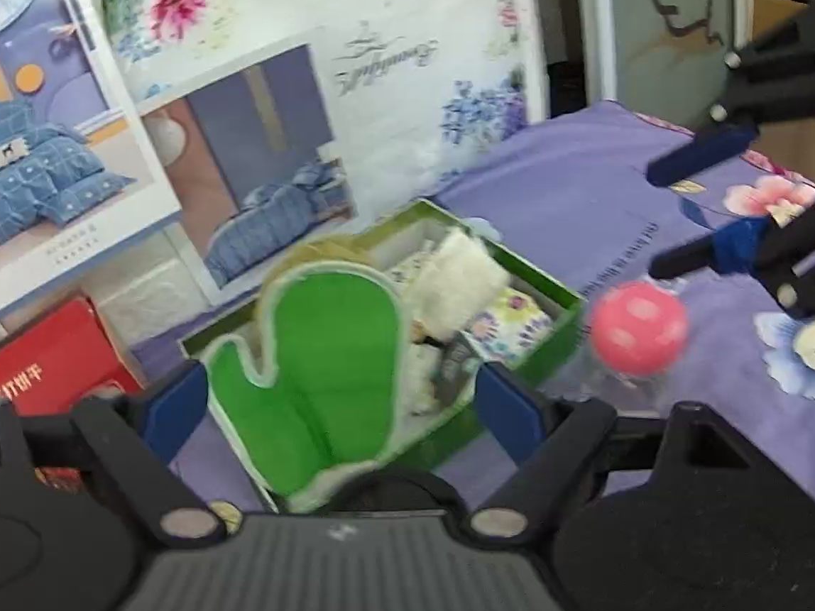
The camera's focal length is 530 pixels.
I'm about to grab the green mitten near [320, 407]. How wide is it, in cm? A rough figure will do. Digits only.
14
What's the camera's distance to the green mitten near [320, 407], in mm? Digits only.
361
